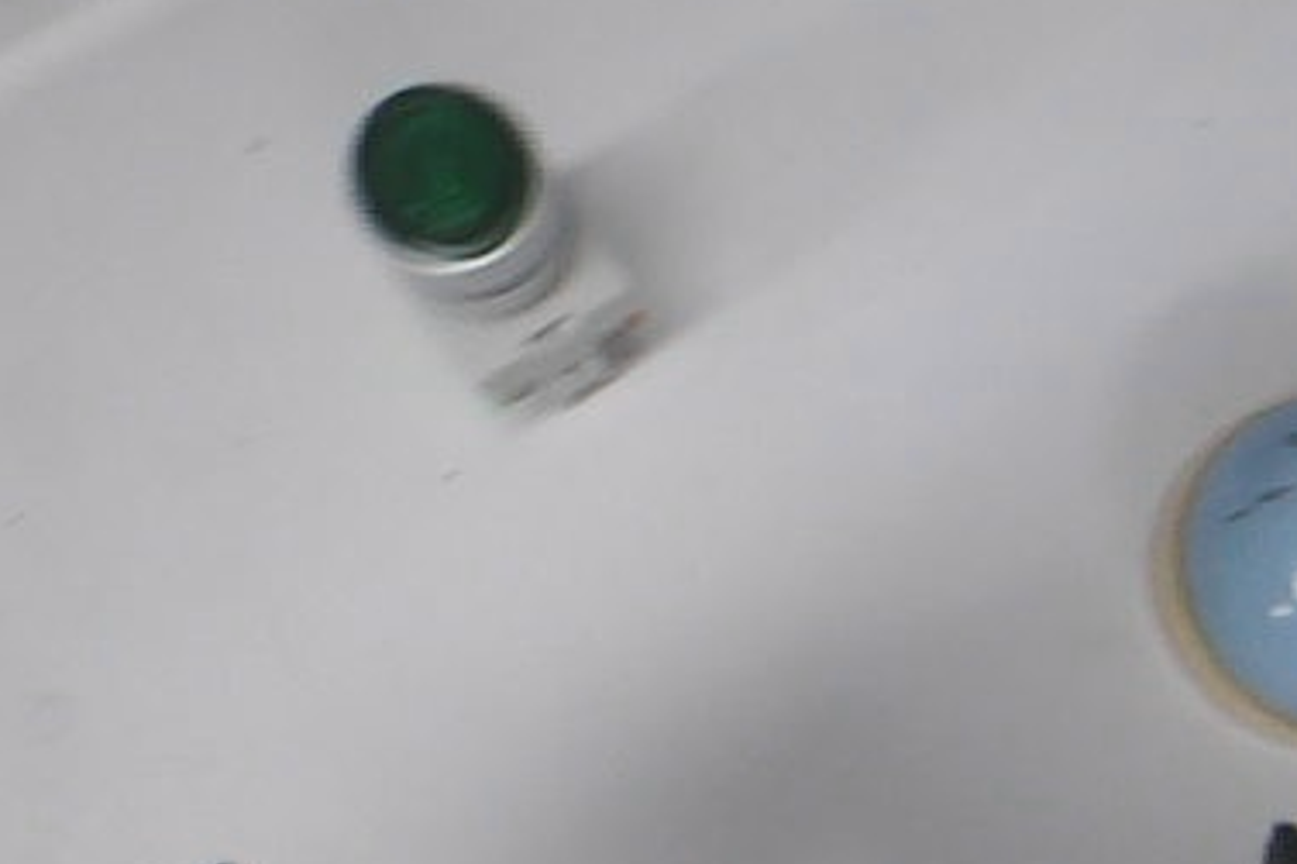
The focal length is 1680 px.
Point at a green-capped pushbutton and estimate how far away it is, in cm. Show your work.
Location: (445, 166)
Edges: (356, 153), (531, 188)
Size in the image = √((531 − 356)² + (188 − 153)²) = 178 px
Real size ≈ 2.5 cm
Depth = focal length × real size / size in the image = 1680 × 2.5 / 178 = 23.6 cm
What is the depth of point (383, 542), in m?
0.303
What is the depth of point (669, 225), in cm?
30.6
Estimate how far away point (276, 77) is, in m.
0.311
